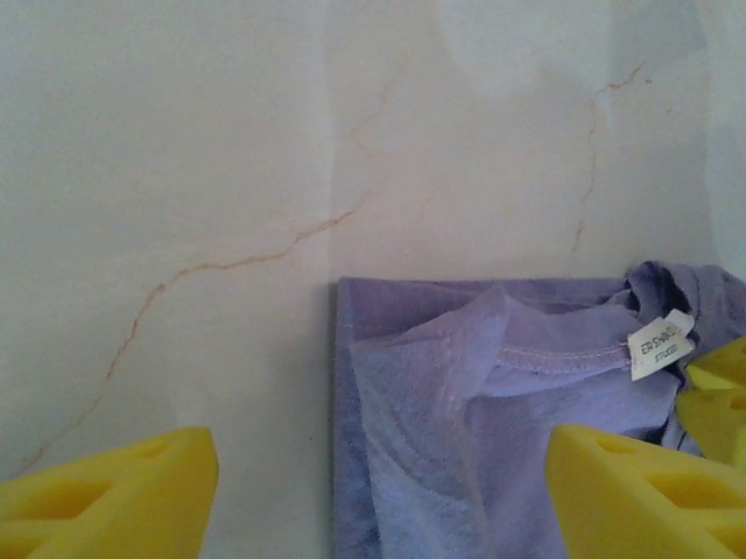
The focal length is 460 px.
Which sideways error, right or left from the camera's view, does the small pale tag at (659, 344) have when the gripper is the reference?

Right.

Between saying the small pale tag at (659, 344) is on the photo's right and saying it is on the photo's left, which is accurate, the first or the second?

The first.

